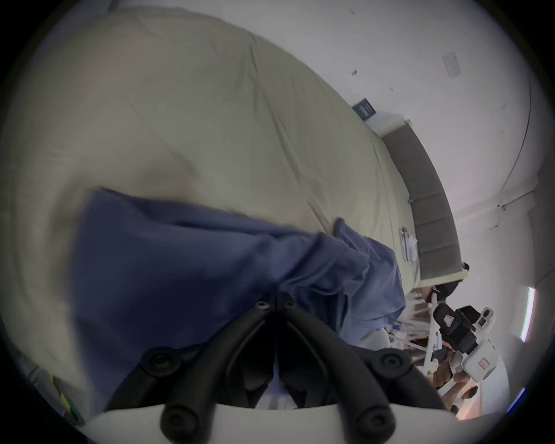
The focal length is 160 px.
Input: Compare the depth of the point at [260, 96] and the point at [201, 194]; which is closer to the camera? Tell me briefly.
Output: It looks like the point at [201, 194] is nearer.
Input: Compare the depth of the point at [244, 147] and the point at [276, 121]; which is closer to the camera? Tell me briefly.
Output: It looks like the point at [244, 147] is nearer.
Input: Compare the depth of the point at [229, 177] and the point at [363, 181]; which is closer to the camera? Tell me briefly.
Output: It looks like the point at [229, 177] is nearer.
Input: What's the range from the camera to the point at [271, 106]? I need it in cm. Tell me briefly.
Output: Estimated at 17.8 centimetres.
